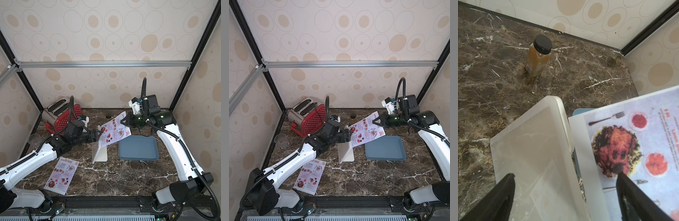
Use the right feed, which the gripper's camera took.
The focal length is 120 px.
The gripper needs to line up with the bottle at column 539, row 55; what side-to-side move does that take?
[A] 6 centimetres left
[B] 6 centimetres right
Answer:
A
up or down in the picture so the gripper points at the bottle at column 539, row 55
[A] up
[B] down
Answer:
A
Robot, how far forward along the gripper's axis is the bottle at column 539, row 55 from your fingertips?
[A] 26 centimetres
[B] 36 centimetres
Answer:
A
